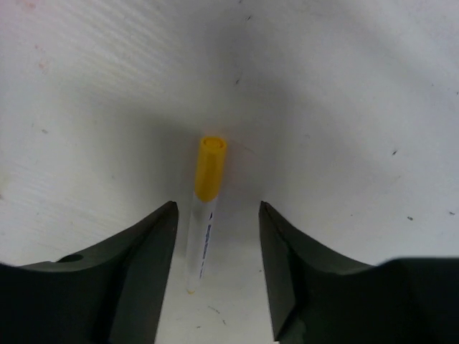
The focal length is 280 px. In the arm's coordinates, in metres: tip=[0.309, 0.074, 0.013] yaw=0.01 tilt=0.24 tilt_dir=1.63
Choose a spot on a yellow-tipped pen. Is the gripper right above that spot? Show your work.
Yellow-tipped pen: pixel (204, 216)
Spot straight below the gripper: (218, 205)
Error right in the image ≈ -0.008 m
Error up in the image ≈ -0.008 m
Image right, in the arm's axes = (cos(yaw), sin(yaw)) = (cos(0.01), sin(0.01)) = (1.000, 0.010)
Image up, in the arm's axes = (-sin(yaw), cos(yaw)) = (-0.010, 1.000)
Move = error right * image right + error up * image up = -0.008 * (1.000, 0.010) + (-0.008) * (-0.010, 1.000) = (-0.008, -0.008) m
Goal = tip + move = (0.309, 0.074) + (-0.008, -0.008) = (0.301, 0.066) m
Length of the move = sqrt((-0.008)^2 + (-0.008)^2) = 0.011 m
Lined up (within 0.02 m)? 0.011 < 0.02, so yes
